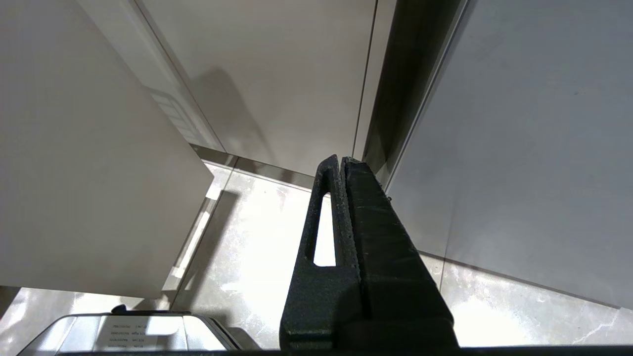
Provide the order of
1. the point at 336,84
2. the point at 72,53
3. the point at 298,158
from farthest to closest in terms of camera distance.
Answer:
the point at 298,158
the point at 336,84
the point at 72,53

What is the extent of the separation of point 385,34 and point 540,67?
163 mm

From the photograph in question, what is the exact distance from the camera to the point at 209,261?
2.602 ft

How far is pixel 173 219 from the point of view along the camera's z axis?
0.63 metres

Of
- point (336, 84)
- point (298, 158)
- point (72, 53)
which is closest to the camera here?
point (72, 53)

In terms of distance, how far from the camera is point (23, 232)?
34.7cm

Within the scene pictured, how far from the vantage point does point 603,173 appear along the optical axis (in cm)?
33.0

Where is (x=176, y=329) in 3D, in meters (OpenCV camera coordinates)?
(-0.230, 0.240, 0.509)

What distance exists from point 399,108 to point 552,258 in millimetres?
424

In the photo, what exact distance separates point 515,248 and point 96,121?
2.313 feet

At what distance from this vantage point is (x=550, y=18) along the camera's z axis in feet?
0.70

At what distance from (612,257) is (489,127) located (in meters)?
0.39

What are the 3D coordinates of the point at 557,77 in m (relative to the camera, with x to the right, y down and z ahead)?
(0.183, -0.078, 0.249)

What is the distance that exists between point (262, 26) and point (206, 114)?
294 millimetres

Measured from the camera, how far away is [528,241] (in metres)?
0.55

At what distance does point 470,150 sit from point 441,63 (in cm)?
12.9

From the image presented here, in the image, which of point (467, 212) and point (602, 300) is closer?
point (467, 212)

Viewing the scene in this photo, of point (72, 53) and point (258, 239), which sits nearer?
point (72, 53)

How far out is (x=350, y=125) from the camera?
0.53m

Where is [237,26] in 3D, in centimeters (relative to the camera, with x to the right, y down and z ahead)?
(-10.6, -19.2, 40.6)

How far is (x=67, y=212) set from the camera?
393 mm

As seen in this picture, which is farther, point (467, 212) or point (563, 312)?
point (563, 312)

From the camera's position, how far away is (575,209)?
407 mm
